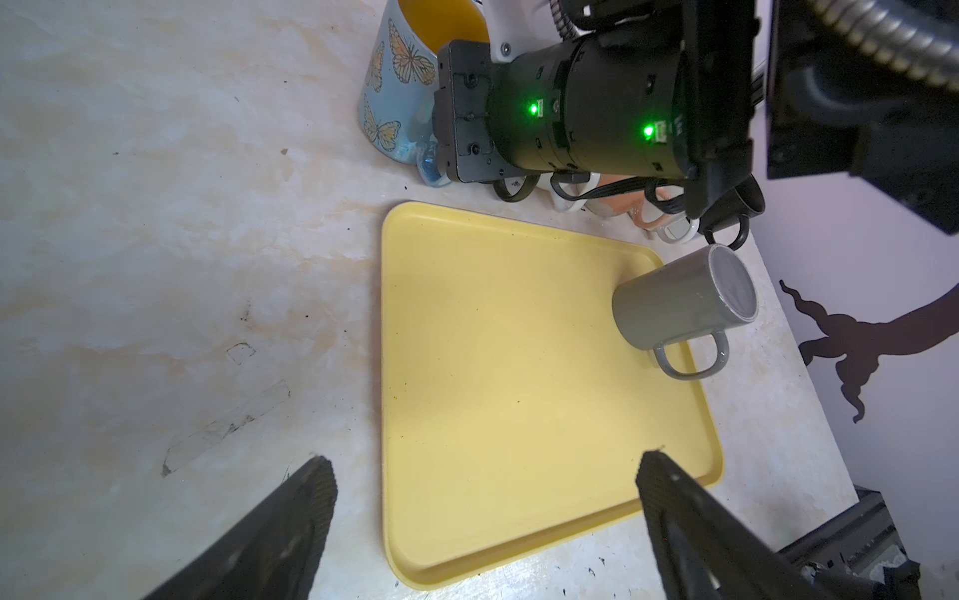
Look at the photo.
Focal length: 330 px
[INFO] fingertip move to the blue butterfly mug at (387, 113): left: 7.7cm, up: 8.3cm, forward: 24.7cm
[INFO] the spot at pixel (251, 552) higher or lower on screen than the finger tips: lower
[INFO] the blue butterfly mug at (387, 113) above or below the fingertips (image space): above
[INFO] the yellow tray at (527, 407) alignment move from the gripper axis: right: 4.1cm, down: 13.7cm
